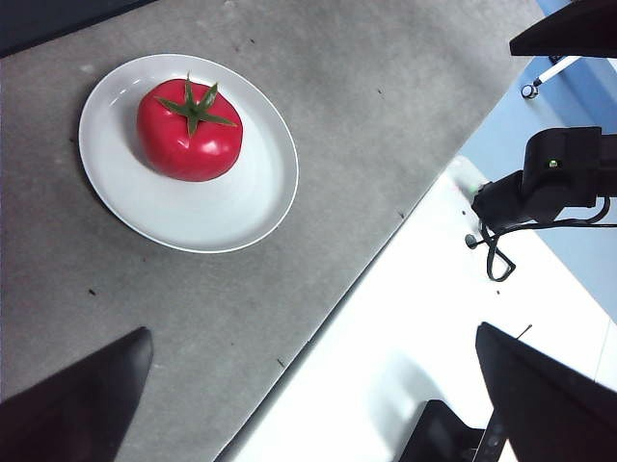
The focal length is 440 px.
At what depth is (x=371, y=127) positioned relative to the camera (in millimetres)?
517

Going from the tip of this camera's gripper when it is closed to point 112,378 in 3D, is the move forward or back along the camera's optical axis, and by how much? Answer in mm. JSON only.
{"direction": "back", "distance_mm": 23}

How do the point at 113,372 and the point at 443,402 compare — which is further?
the point at 443,402

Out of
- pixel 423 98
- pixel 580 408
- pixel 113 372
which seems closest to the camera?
pixel 580 408

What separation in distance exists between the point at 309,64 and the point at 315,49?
0.085 ft

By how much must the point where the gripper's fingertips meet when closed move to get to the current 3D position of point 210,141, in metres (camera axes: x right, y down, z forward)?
(-0.083, -0.100, 0.220)

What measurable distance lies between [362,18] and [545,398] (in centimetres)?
57.3

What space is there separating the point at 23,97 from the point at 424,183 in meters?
0.409

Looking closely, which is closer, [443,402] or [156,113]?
[156,113]

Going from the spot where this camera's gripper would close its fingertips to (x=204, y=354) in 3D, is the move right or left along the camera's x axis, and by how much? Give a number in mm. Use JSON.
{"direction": "left", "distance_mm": 89}

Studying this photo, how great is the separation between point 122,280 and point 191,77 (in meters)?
0.198

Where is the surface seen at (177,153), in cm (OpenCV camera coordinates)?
(-10.6, -6.0, 33.7)

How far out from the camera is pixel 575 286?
24.27 inches

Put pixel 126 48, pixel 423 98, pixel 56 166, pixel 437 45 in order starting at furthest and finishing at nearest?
pixel 437 45
pixel 423 98
pixel 126 48
pixel 56 166

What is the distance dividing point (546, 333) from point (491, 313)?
0.321 feet

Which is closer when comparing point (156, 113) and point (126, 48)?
point (156, 113)

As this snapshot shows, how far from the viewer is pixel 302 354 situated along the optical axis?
1.272 feet

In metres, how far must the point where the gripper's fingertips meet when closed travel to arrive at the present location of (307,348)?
0.279

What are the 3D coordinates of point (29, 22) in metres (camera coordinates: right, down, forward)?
(-0.232, -0.170, 0.354)

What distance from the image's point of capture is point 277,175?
42.6 cm

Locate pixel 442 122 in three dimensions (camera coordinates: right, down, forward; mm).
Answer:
(168, -145, 585)

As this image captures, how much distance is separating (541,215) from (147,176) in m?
0.400

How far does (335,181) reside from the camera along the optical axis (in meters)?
0.466

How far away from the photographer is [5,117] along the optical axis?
1.078 feet

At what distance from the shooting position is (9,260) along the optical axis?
302 millimetres

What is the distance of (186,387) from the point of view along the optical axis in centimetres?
33.4

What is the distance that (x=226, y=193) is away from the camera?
0.396 m
